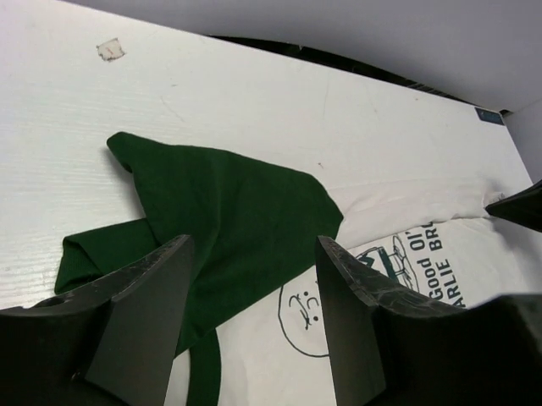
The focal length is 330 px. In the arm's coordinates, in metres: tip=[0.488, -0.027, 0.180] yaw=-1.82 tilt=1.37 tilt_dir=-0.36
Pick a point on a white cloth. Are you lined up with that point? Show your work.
White cloth: pixel (454, 258)
Spot straight below the gripper: (167, 301)
Error right in the picture ≈ 0.406 m
Error up in the picture ≈ 0.096 m
Picture right, in the arm's axes = (cos(yaw), sin(yaw)) = (cos(-1.82), sin(-1.82)) = (-0.247, -0.969)
Picture up, in the arm's axes = (-sin(yaw), cos(yaw)) = (0.969, -0.247)
Move = error right × picture right + error up × picture up = 0.406 × (-0.247, -0.969) + 0.096 × (0.969, -0.247) = (-0.007, -0.417) m
New position = tip + move = (0.488, -0.027) + (-0.007, -0.417) = (0.481, -0.444) m
Distance to move = √((-0.007)² + (-0.417)²) = 0.417 m
Lined up (within 0.02 m)? 0.417 ≥ 0.02, so no
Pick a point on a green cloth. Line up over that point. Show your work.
Green cloth: pixel (255, 215)
Spot straight below the gripper: (167, 301)
Error right in the picture ≈ 0.068 m
Error up in the picture ≈ 0.084 m
Picture right, in the arm's axes = (cos(yaw), sin(yaw)) = (cos(-1.82), sin(-1.82)) = (-0.247, -0.969)
Picture up, in the arm's axes = (-sin(yaw), cos(yaw)) = (0.969, -0.247)
Move = error right × picture right + error up × picture up = 0.068 × (-0.247, -0.969) + 0.084 × (0.969, -0.247) = (0.065, -0.087) m
New position = tip + move = (0.488, -0.027) + (0.065, -0.087) = (0.553, -0.114) m
Distance to move = √(0.065² + (-0.087)²) = 0.109 m
Lined up to begin with (within 0.02 m)? 0.109 ≥ 0.02, so no
